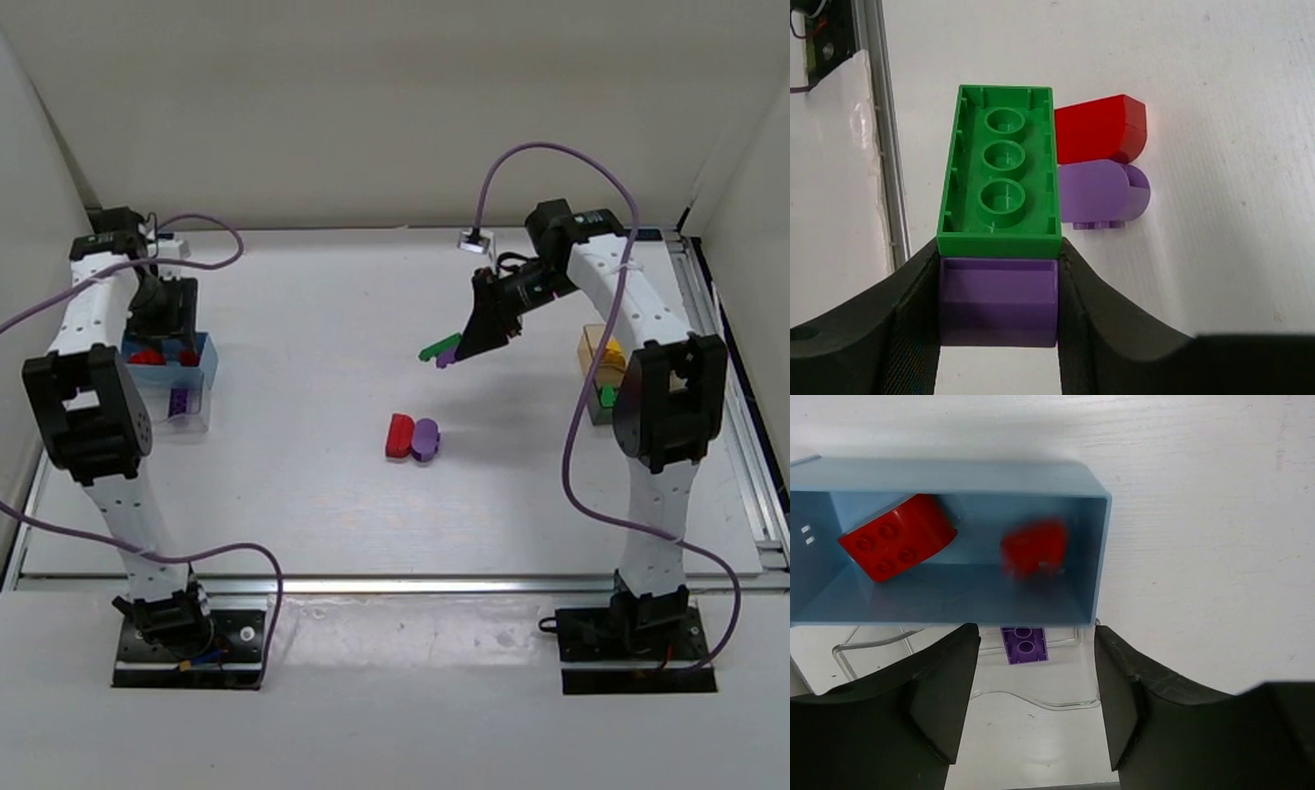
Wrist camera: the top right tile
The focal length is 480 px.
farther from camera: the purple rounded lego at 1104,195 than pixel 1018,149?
yes
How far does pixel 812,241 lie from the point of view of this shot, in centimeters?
approximately 54.5 cm
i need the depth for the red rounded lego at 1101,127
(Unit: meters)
approximately 0.300 m
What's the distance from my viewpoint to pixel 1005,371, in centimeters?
approximately 37.1 cm
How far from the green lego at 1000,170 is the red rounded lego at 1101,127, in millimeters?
approximately 172 mm
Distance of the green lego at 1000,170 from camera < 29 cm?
yes
